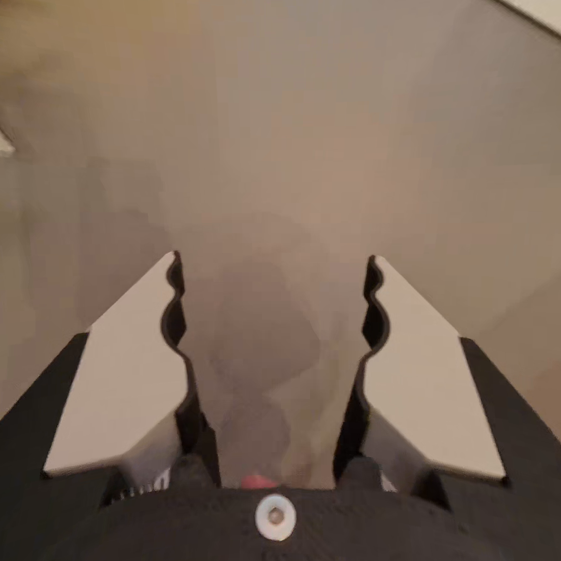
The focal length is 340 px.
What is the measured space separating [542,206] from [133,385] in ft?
0.784

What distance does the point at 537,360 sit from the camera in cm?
17.6

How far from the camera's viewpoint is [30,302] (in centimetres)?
18.2

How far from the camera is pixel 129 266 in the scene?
19.0 centimetres

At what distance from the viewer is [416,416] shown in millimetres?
69

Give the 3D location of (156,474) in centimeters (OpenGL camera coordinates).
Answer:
(-2.6, -4.0, -6.7)

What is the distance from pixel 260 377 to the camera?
0.171 metres

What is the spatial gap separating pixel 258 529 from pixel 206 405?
0.415 ft

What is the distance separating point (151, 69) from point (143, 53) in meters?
0.017

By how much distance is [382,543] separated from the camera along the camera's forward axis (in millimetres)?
47

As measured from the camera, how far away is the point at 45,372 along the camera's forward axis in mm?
75

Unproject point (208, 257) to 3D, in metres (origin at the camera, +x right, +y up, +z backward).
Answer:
(-0.043, 0.013, -0.192)

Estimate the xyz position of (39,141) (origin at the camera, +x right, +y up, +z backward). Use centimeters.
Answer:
(-15.8, 8.9, -21.6)

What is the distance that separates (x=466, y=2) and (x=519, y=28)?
43mm

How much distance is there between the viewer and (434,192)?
0.681 ft

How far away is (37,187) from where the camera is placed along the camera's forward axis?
0.674 ft
